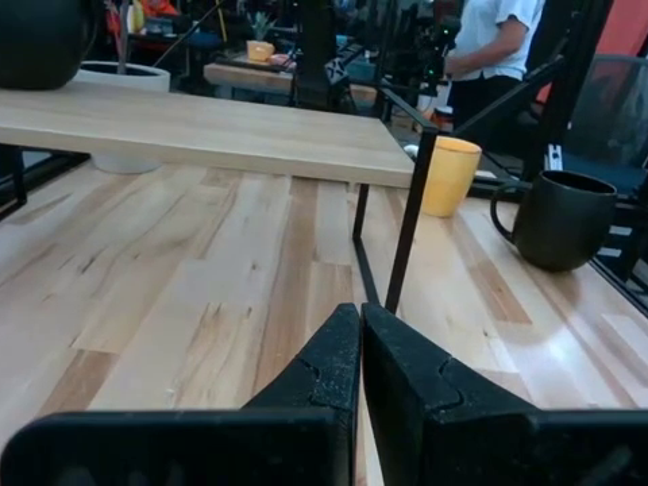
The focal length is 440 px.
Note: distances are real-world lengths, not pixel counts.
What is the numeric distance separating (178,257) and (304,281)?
0.133 m

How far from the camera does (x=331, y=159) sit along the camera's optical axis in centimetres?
31.5

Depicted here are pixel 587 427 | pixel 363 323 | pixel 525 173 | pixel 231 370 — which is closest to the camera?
pixel 587 427

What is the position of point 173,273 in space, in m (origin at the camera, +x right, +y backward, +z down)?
(-0.147, -0.423, 0.030)

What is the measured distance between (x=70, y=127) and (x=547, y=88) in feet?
2.372

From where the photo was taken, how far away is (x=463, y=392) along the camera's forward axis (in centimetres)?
6.2

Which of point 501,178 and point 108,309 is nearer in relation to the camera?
point 108,309

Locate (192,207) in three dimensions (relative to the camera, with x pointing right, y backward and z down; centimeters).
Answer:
(-17.0, -56.1, -4.6)

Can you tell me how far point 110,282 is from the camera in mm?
395

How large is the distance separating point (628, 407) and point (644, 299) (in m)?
0.232

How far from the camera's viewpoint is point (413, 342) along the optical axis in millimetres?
81

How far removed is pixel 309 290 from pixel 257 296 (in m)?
0.053

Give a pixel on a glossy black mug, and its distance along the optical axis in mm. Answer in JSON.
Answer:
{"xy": [564, 215], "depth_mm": 511}

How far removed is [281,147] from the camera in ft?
1.084

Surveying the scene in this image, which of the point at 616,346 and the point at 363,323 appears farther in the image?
the point at 616,346

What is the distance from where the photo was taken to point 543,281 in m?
0.521

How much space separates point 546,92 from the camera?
742mm

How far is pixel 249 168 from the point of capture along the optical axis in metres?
0.305
